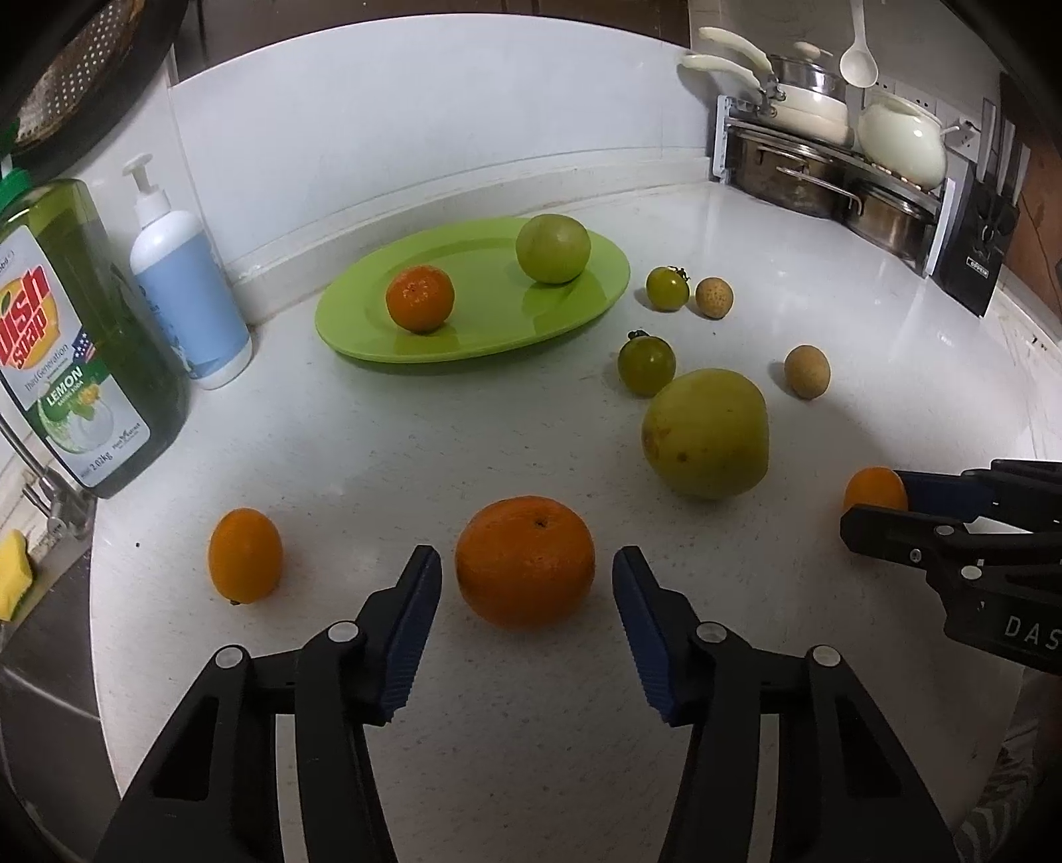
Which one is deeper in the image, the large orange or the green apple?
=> green apple
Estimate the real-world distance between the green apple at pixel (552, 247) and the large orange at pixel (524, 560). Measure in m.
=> 0.206
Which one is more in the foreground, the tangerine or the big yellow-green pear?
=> big yellow-green pear
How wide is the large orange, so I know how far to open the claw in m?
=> 0.040
